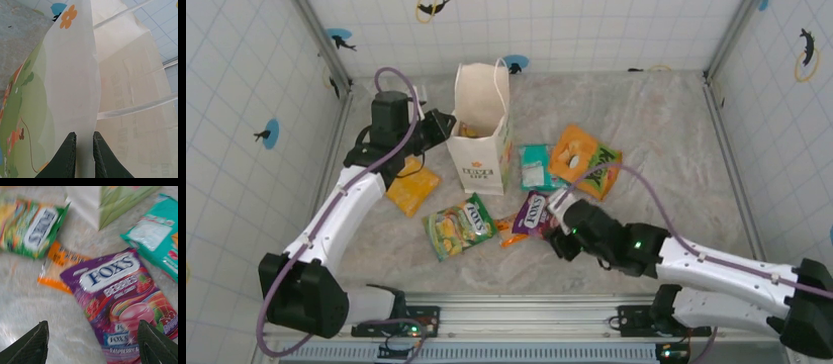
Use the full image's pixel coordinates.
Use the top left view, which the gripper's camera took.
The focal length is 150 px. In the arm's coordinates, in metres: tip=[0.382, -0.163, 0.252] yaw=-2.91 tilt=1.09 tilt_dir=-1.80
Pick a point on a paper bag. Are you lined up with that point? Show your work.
Paper bag: at (75, 74)
Spot straight below the gripper: (84, 139)
Error right in the image ≈ -0.005 m
Error up in the image ≈ 0.050 m
Image right, in the arm's axes = (cos(yaw), sin(yaw)) = (cos(-2.91), sin(-2.91)) = (-0.973, -0.230)
Image up, in the arm's axes = (-sin(yaw), cos(yaw)) = (0.230, -0.973)
Move = error right * image right + error up * image up = -0.005 * (-0.973, -0.230) + 0.050 * (0.230, -0.973) = (0.016, -0.048) m
Target = tip + move = (0.382, -0.163) + (0.016, -0.048) = (0.398, -0.211) m
Length of the move = sqrt(0.016^2 + (-0.048)^2) = 0.051 m
Lined up (within 0.02 m)? 0.051 >= 0.02, so no
